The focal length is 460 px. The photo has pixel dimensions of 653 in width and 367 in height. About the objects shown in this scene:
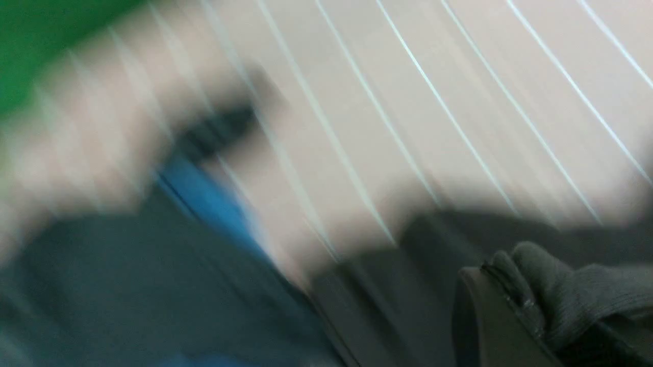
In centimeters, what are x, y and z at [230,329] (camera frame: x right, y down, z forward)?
(-8.3, 12.0, 39.4)

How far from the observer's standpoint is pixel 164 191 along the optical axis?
0.465 metres

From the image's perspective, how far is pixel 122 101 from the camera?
1.685 ft

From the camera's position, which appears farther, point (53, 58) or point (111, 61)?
point (111, 61)

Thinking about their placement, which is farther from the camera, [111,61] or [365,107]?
[111,61]

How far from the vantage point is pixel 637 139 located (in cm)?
37.2

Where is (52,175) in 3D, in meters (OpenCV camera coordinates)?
(-0.303, -0.015, 0.509)

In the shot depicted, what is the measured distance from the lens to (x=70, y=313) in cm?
43.0

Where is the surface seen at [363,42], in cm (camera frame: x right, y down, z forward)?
(3.5, -14.6, 45.8)

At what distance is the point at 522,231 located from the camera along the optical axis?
1.218 ft

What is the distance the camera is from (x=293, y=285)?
40.2 centimetres

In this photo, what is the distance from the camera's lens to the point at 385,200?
1.340 feet

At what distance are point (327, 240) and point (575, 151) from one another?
0.220 meters

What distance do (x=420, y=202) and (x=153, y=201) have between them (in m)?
0.263

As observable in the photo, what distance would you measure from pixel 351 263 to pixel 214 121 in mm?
209

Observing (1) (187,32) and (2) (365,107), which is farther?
(1) (187,32)

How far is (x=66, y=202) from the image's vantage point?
48.9 centimetres

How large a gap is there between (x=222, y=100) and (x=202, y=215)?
0.124m

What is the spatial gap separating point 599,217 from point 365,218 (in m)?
0.185

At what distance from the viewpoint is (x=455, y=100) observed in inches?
16.48

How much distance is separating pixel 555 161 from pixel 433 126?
105 mm
